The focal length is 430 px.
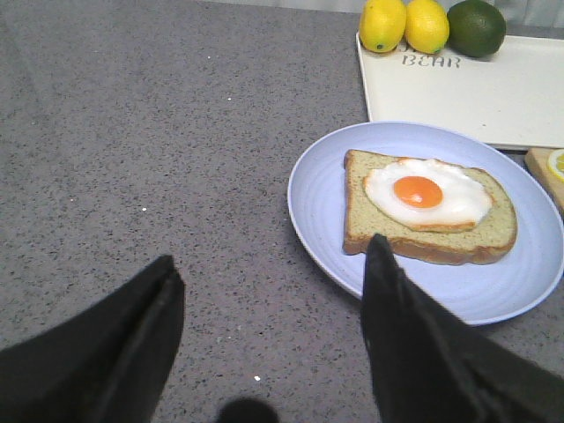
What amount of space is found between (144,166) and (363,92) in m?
0.28

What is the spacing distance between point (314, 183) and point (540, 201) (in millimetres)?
195

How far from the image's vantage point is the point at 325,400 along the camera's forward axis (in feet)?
0.90

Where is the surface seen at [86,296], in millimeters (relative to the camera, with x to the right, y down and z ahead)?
(-144, 77, 319)

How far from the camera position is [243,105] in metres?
0.51

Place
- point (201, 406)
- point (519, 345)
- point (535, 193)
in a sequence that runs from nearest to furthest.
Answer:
point (201, 406), point (519, 345), point (535, 193)

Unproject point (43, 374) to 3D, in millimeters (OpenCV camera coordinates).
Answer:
(-35, 27, 64)

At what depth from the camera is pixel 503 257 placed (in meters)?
0.36

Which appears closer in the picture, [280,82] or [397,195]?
[397,195]

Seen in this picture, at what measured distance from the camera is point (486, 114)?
1.684 feet

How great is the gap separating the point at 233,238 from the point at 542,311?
24.7 cm

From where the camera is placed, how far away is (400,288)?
0.321 feet

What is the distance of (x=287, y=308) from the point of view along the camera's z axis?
12.61 inches

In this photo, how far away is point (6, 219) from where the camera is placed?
0.37 m

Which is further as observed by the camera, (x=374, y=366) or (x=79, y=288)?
(x=79, y=288)

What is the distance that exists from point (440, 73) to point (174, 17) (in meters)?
0.40

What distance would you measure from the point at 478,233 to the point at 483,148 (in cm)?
10.9

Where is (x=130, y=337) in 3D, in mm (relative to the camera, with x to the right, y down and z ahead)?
(-29, 28, 83)

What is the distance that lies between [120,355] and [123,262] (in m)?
0.28

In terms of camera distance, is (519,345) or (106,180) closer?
(519,345)

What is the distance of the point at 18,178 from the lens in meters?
0.40

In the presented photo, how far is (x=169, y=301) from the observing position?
0.327 ft

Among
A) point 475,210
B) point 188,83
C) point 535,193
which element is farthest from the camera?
point 188,83
